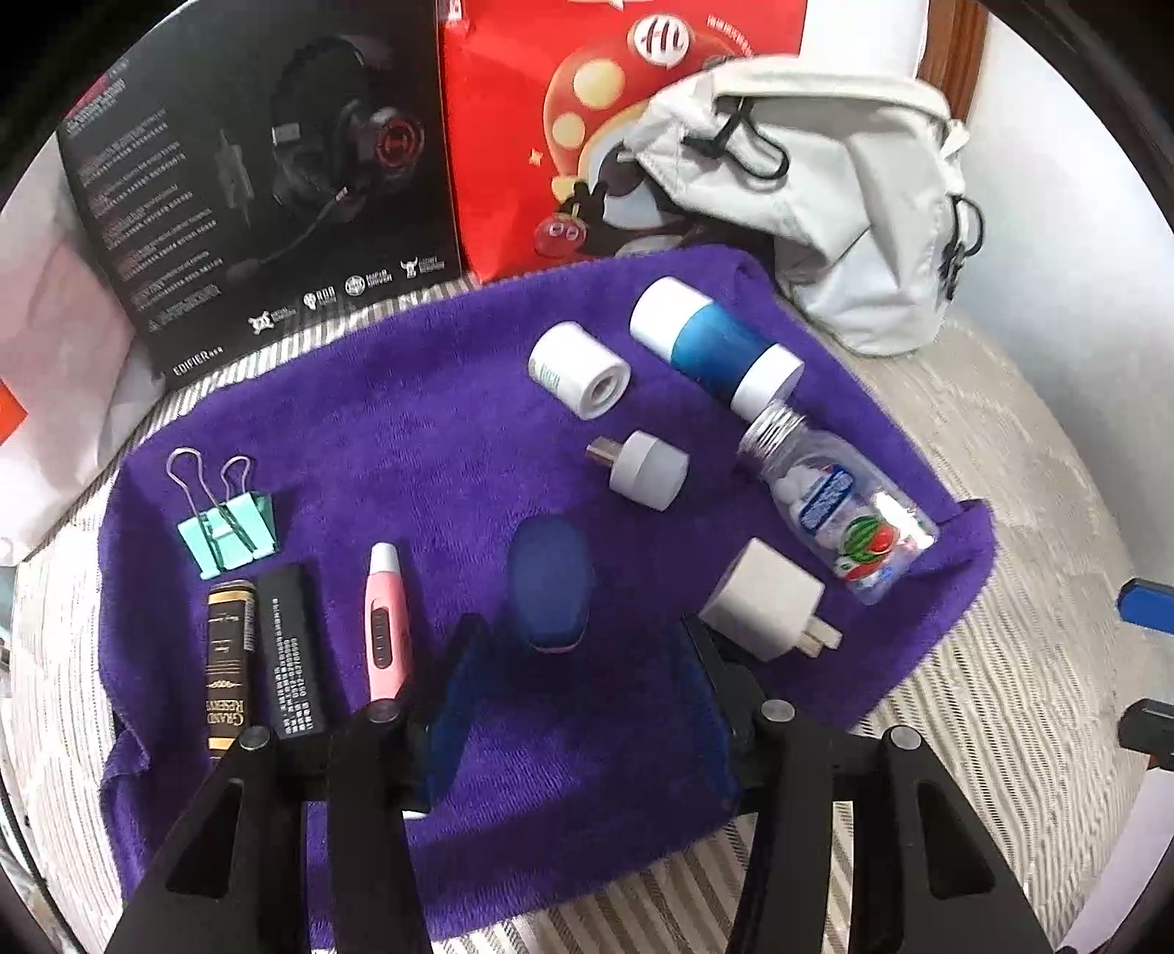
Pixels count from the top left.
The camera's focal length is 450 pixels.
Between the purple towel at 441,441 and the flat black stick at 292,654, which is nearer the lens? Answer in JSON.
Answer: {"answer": "flat black stick"}
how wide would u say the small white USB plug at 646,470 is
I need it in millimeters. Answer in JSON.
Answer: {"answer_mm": 23}
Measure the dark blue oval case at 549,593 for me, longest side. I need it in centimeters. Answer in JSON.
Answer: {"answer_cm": 3.7}
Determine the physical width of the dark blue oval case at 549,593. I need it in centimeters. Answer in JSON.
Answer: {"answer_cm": 2.2}
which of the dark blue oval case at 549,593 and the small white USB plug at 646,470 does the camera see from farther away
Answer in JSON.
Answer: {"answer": "small white USB plug"}
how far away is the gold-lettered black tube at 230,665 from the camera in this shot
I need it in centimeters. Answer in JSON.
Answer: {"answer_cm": 11.6}
